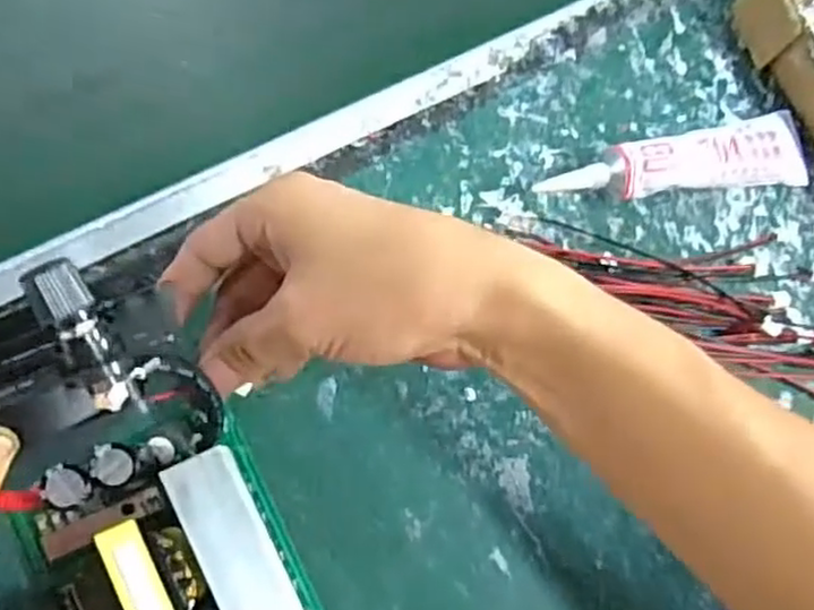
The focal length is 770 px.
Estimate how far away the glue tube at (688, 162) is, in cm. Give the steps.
Edges: (533, 187), (806, 166)
Real size ~ 12.7 cm
Size in the image = sqrt((806 - 533)**2 + (187 - 166)**2) = 274 px
Depth = focal length * real size / size in the image = 770 * 12.7 / 274 = 35.7 cm
